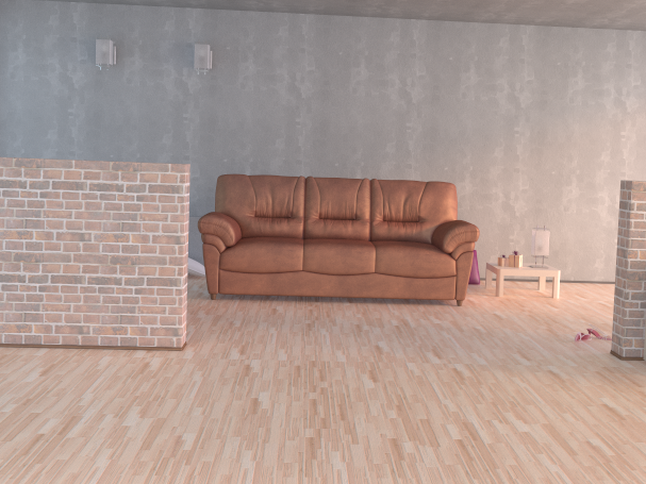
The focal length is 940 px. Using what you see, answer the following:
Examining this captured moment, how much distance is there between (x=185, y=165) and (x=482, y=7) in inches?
150

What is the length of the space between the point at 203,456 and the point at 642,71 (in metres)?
6.92

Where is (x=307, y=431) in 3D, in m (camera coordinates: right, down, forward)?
(-0.06, 0.78, 3.89)

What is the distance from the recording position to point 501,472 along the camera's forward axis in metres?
3.42

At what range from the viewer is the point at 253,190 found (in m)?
7.99

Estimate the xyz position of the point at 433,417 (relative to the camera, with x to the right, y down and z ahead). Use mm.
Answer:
(487, 772, 4138)

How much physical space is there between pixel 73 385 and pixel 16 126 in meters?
4.97

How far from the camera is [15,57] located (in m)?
8.85

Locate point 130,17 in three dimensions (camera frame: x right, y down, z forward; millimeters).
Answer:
(-1778, -2080, 8836)

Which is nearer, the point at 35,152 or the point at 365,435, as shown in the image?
the point at 365,435

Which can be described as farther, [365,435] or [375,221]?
[375,221]

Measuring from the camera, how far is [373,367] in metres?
5.11

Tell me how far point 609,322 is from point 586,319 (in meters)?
0.18

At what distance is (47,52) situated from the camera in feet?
29.1

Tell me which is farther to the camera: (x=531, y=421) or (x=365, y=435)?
(x=531, y=421)

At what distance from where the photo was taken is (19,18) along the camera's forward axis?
8.82m

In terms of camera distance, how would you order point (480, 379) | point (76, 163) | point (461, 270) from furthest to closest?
point (461, 270), point (76, 163), point (480, 379)

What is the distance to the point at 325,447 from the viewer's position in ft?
12.1

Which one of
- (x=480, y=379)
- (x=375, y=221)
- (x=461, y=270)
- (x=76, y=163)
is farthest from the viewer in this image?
(x=375, y=221)

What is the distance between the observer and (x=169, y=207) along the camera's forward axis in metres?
5.35

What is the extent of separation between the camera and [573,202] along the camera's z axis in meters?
9.06

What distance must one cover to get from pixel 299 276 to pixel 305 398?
2.94m

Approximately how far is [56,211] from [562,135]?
5.35 m
